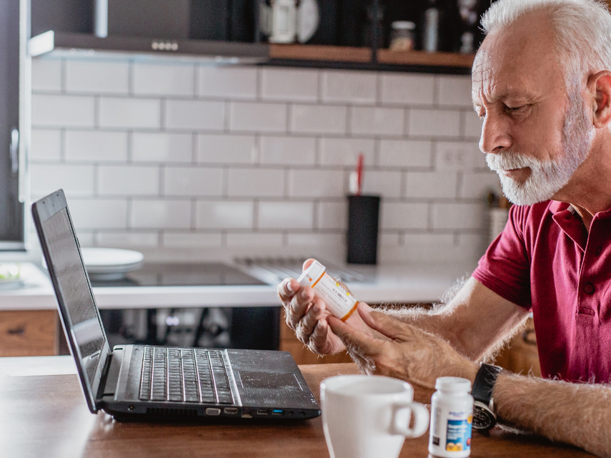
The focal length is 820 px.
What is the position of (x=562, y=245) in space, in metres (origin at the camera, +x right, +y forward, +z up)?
(0.48, 1.56, -0.03)

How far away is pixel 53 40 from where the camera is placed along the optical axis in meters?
2.28

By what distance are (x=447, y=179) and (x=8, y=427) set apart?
2.32 meters

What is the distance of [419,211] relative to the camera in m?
3.10

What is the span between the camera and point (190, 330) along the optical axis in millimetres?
2263

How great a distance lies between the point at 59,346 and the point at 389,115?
57.8 inches

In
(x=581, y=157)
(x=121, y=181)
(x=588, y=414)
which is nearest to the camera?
(x=588, y=414)

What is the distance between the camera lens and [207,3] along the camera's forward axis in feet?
9.14

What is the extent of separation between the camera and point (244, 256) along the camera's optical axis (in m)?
2.90

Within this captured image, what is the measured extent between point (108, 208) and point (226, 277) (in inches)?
22.6

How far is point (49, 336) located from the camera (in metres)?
2.14

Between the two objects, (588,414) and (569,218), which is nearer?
(588,414)

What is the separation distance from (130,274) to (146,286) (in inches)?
9.0

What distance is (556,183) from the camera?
139 centimetres

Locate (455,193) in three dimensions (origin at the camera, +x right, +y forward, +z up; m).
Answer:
(0.57, 3.13, 0.14)

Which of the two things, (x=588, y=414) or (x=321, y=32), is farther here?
(x=321, y=32)

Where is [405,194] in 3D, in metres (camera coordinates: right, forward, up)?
(0.37, 3.08, 0.13)

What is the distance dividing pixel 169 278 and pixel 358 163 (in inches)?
35.1

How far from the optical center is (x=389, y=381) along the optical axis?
90 cm

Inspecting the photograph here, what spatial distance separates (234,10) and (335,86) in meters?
0.45

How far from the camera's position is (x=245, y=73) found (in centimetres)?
283

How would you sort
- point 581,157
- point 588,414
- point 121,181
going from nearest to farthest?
point 588,414, point 581,157, point 121,181

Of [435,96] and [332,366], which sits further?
[435,96]
